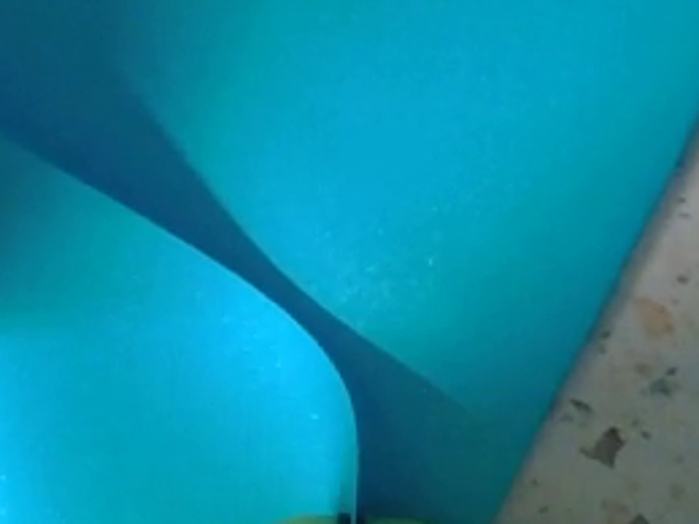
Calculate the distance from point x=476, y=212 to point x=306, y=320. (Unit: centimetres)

Approximately 1.8 cm.

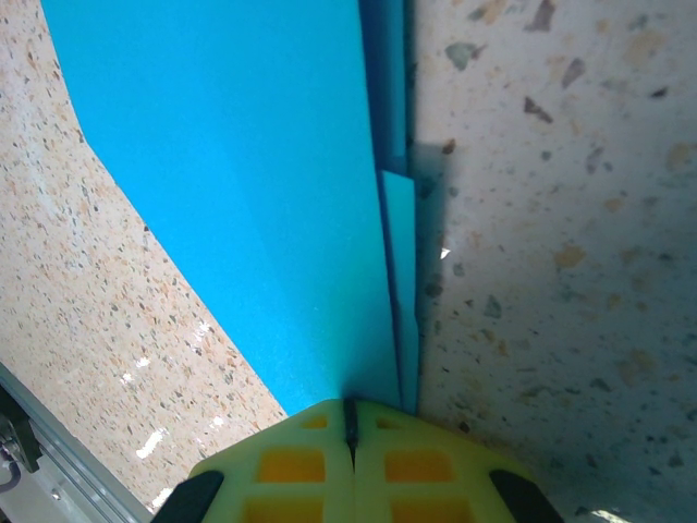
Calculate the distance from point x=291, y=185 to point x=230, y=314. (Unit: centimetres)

Approximately 4.4 cm.

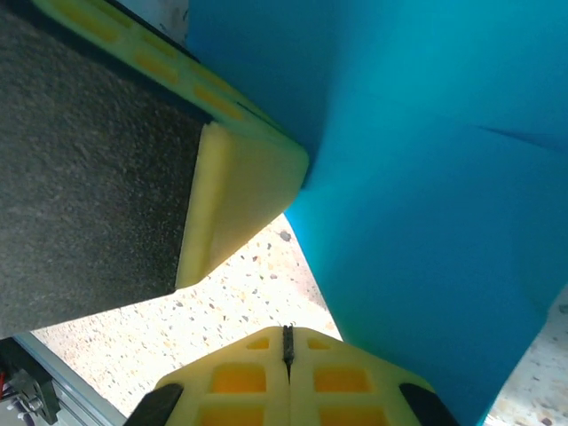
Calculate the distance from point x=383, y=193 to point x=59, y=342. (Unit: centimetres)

Approximately 28.0 cm.

